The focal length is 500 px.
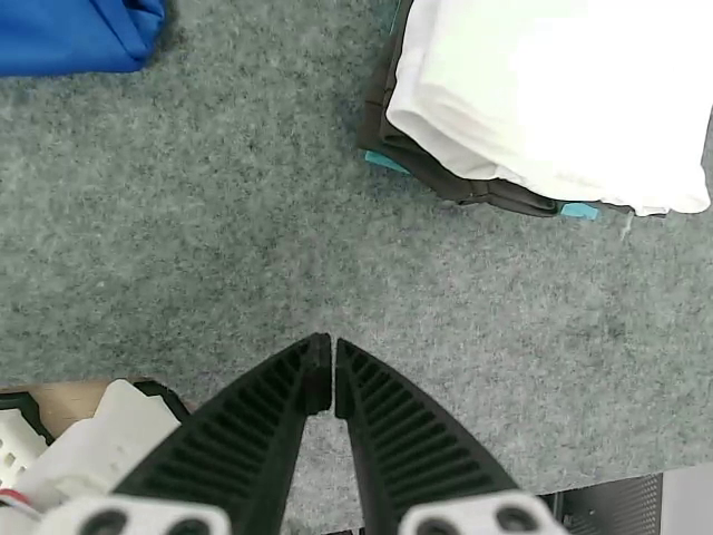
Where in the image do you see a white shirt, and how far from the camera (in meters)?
[546,90], 0.193 meters

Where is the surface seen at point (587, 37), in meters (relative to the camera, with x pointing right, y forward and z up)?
(0.085, 0.196, 0.090)

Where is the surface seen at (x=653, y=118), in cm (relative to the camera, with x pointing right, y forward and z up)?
(11.9, 21.0, 6.2)

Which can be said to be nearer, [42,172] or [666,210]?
[42,172]

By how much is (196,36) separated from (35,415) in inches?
6.95

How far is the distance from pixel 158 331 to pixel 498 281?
0.572 feet

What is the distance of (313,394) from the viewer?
121mm

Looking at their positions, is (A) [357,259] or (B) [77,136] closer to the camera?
(B) [77,136]

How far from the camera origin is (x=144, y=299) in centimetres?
22.2

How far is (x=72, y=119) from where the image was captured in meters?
0.204

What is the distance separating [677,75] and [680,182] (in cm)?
4.5

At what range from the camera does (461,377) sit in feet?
0.914

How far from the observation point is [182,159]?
8.59 inches

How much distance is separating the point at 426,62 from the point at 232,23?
0.092m

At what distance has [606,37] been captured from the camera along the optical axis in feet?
0.649

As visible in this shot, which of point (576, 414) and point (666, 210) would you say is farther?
point (576, 414)

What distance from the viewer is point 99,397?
22.3cm

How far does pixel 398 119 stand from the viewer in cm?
19.0
